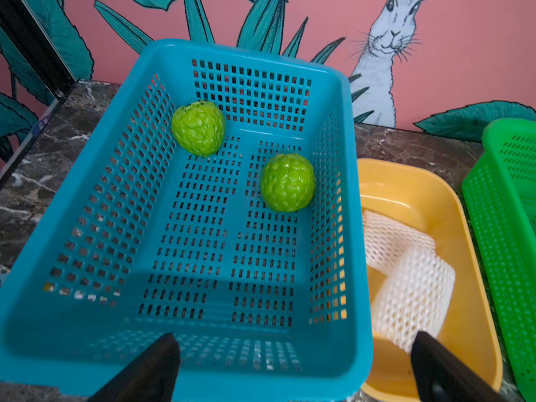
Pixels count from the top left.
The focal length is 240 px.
Estimate how far the heart-shaped custard apple near [199, 127] sits to the left or right of the gripper tips. (Unit: cm) It comes to 11.9 centimeters to the left.
Estimate how far the blue basket near [67, 353] sits to the left or right of the gripper tips. (Unit: cm) It comes to 14.8 centimeters to the left.
Estimate how far the yellow tub near [472, 297] sits to the left or right of the gripper tips. (Unit: cm) It comes to 19.2 centimeters to the right.
Estimate how far the round custard apple near [287, 182] sits to the left or right of the gripper tips. (Unit: cm) It comes to 0.6 centimeters to the left.
Report the distance the yellow tub near [472, 297] lies ahead of the fingertips along the gripper's heading. (Unit: cm) Roughly 12.7 centimeters.
